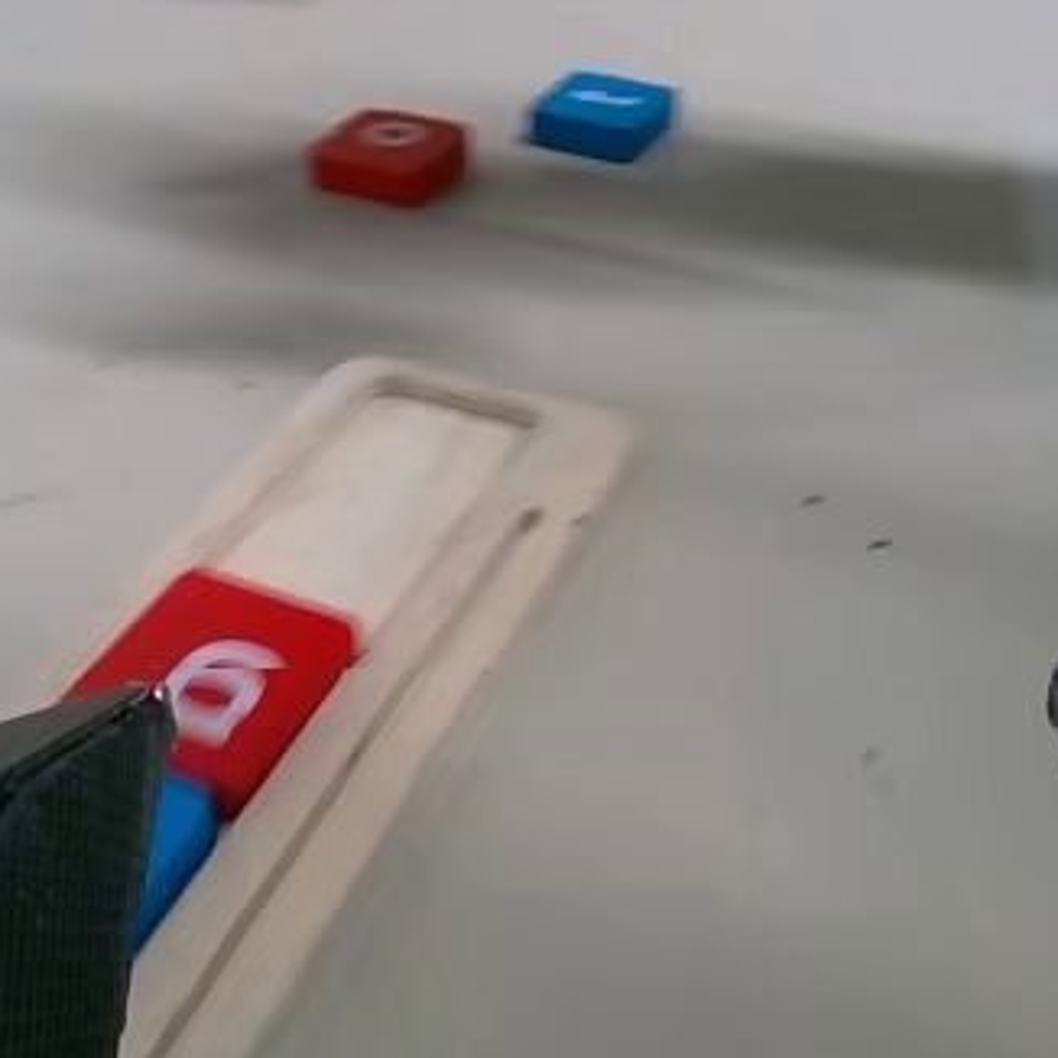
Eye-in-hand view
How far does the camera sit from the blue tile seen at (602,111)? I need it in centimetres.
31.9 centimetres.
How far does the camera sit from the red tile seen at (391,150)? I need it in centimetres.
30.5 centimetres.
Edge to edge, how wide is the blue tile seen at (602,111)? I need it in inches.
1.4 inches.
